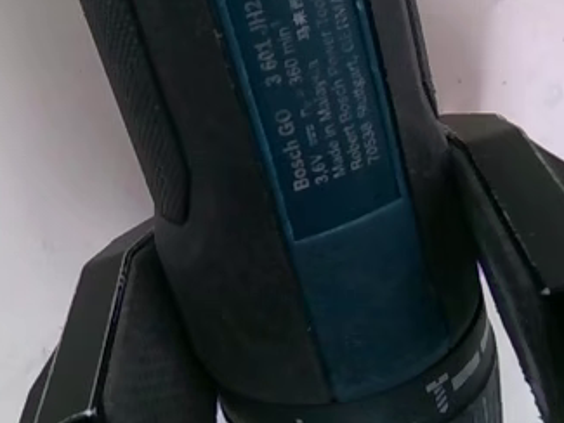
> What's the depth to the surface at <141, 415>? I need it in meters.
The depth is 0.071 meters.
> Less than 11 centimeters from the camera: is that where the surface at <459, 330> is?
Yes
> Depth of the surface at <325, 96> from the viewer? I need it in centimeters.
Around 6.6 centimeters.
